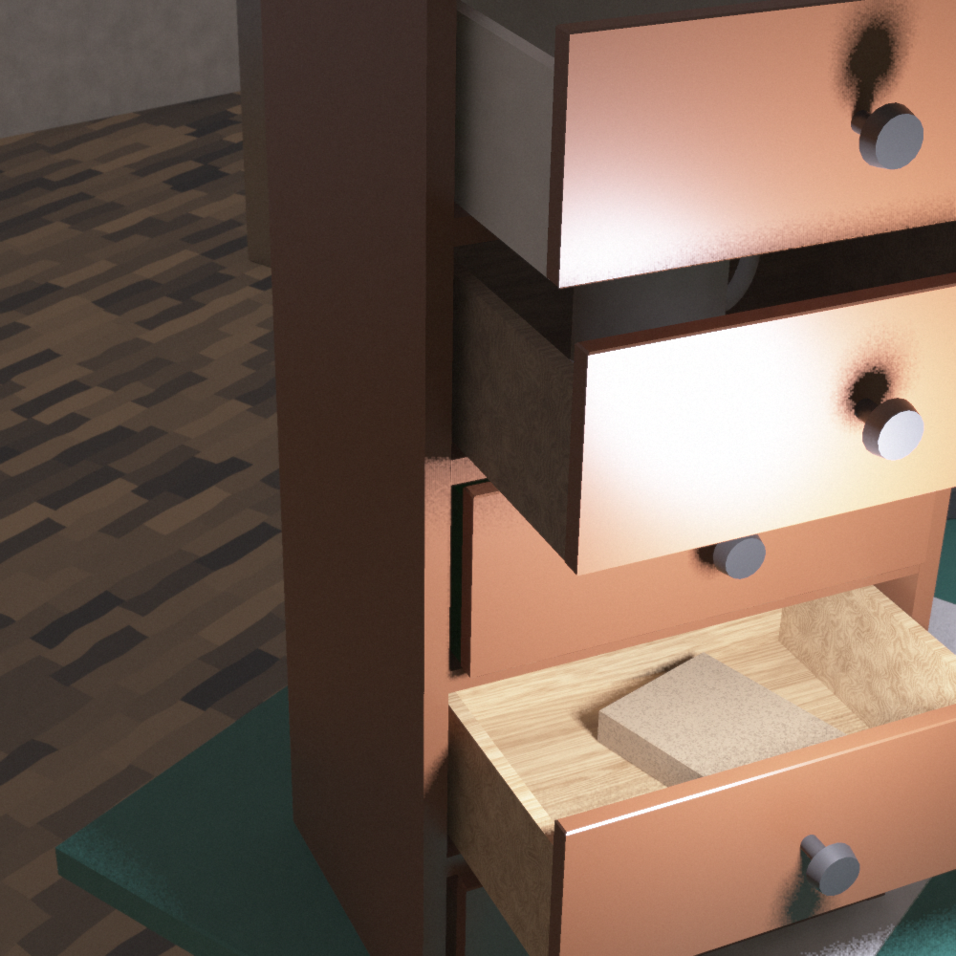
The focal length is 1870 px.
Operator: Where along the depth axis is pixel (438, 117), counting from the camera?
[A] 0.438 metres [B] 0.810 metres [C] 0.237 metres
Robot: [B] 0.810 metres
Operator: What's the distance to pixel (692, 942) from the camera position?
[A] 1.626 metres [B] 2.786 metres [C] 0.949 metres
Robot: [C] 0.949 metres
Operator: Give the depth of pixel (472, 907) relative to the camera.
[A] 1.028 metres [B] 1.741 metres [C] 0.607 metres
Robot: [A] 1.028 metres
Operator: Pixel (196, 128) farther than pixel (584, 808) by?
[A] 3.639 metres [B] 33.084 metres [C] 7.594 metres [D] 15.851 metres
Robot: [A] 3.639 metres
Operator: From this vantage point, how far off is pixel (74, 425)?
[A] 3.301 metres [B] 7.227 metres
Robot: [A] 3.301 metres
Operator: Depth of pixel (760, 609) from the viewer?
[A] 1.034 metres [B] 0.479 metres
Robot: [A] 1.034 metres
Operator: Pixel (584, 808) from pixel (692, 942), distance?
[A] 0.125 metres [B] 0.060 metres [C] 0.259 metres [D] 0.029 metres
Robot: [A] 0.125 metres
